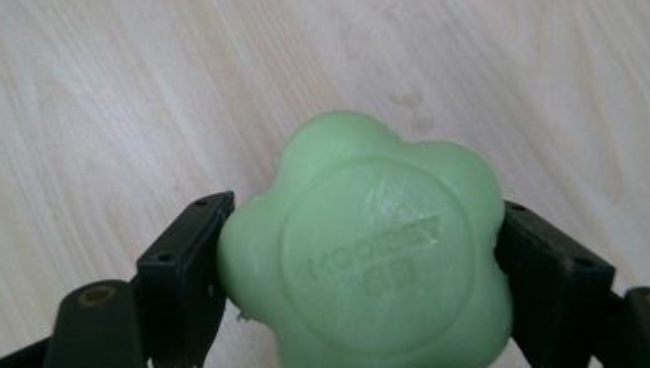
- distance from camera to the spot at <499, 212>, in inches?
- About 3.1 in.
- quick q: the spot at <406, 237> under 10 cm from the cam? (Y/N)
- Y.
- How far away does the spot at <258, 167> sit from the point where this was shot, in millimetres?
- About 139 mm.
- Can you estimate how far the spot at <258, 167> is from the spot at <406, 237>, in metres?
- About 0.083 m.
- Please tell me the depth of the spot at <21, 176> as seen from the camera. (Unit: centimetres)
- About 13.6 cm.
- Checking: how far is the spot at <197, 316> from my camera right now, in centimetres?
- About 7.0 cm.
